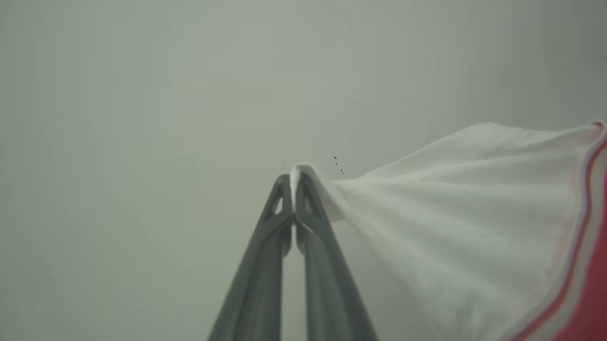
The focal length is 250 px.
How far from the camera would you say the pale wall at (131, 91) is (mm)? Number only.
398
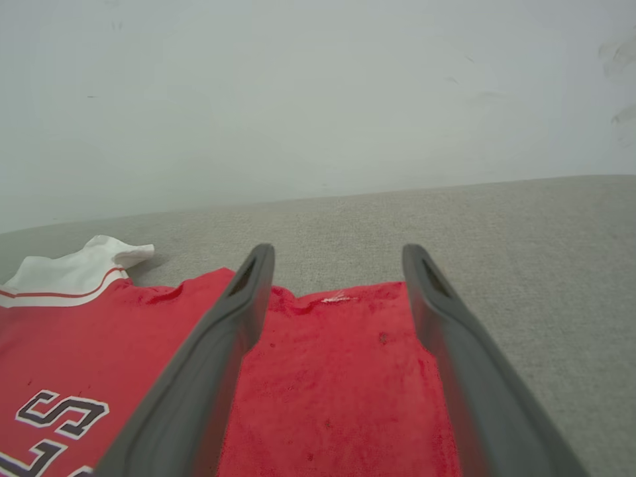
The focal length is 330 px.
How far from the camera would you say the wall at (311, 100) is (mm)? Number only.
511
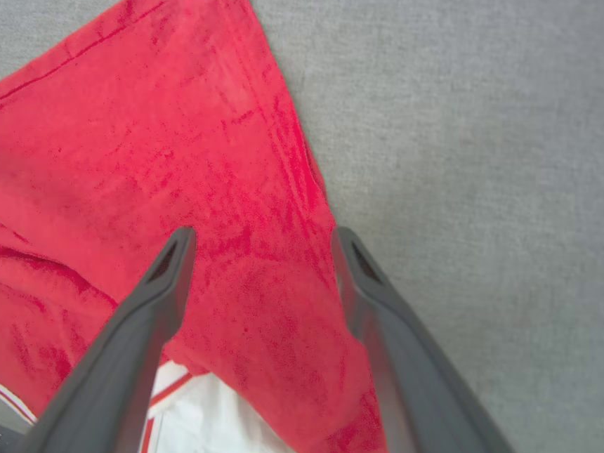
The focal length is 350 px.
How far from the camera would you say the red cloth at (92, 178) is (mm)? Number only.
188
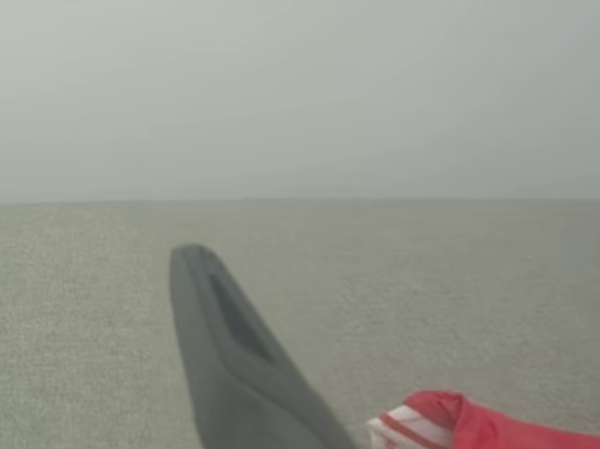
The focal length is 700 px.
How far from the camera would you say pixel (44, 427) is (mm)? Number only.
289
